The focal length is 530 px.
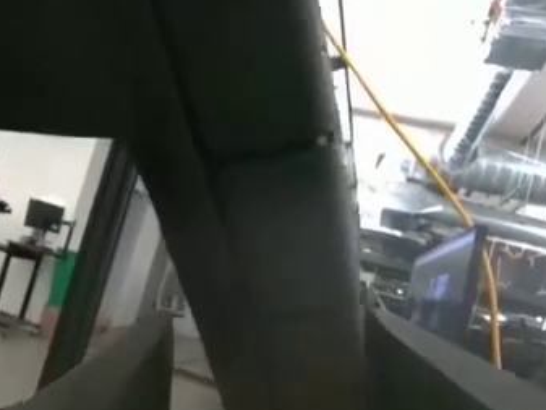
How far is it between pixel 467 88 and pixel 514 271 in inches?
66.80

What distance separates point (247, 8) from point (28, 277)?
17.053 ft

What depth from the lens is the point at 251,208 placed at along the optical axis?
0.074 m

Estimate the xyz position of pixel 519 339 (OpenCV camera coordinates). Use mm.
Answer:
(2074, 1143, 4557)

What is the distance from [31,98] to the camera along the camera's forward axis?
0.068 meters

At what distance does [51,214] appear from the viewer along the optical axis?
4779 millimetres

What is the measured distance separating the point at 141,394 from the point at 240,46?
0.172 feet

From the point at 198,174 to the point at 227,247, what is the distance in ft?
0.038

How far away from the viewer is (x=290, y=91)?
0.068m

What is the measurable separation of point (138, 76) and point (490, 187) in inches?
192.76

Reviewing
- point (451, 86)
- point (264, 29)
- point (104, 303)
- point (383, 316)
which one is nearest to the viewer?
point (264, 29)

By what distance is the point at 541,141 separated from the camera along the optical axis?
457.0 centimetres

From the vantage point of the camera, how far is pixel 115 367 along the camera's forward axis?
2.93 inches

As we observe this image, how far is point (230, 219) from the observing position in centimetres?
7.4

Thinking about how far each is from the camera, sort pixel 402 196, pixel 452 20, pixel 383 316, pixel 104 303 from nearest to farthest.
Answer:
pixel 383 316 < pixel 104 303 < pixel 452 20 < pixel 402 196

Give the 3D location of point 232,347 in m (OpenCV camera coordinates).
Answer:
(-0.006, 0.022, 0.081)

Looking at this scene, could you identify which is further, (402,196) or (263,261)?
(402,196)

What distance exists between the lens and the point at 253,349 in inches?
3.18

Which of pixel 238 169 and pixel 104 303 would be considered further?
pixel 104 303

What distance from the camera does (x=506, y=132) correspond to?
454.1cm

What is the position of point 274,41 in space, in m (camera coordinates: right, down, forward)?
(0.000, -0.020, 0.066)

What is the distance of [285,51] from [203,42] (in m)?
0.010

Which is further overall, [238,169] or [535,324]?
[535,324]
